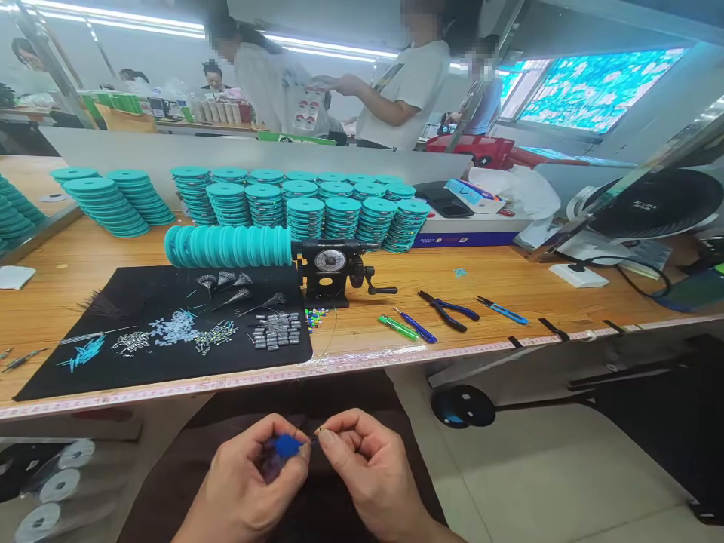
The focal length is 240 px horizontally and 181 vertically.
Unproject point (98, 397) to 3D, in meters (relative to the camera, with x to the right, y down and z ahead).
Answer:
(-0.336, 0.213, 0.266)

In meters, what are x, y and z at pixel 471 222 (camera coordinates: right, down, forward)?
(0.284, -0.175, 0.664)

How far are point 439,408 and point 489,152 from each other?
55.68 inches

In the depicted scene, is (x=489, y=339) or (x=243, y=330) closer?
(x=243, y=330)

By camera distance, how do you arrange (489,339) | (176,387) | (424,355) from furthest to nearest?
(489,339), (424,355), (176,387)

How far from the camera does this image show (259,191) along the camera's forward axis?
49.7 centimetres

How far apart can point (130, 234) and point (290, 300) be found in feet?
1.603

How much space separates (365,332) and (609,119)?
107.39 inches

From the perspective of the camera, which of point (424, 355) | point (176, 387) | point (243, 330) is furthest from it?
point (424, 355)

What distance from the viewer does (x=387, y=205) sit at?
54.8 cm

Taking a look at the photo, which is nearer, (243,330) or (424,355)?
(243,330)

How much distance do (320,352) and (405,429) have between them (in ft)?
0.981

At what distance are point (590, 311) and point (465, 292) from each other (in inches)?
11.32

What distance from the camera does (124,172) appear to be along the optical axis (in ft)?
1.526

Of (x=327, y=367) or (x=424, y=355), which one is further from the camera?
(x=424, y=355)

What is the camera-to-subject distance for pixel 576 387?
1.339 meters

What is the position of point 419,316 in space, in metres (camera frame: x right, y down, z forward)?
(0.107, 0.115, 0.476)

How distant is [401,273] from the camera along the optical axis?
1.906 ft

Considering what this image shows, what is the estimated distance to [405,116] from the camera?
1.001 m

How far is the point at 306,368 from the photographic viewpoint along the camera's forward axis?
1.140ft

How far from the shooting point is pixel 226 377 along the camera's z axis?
0.314 metres

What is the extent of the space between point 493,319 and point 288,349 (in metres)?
0.401

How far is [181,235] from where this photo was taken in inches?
11.08
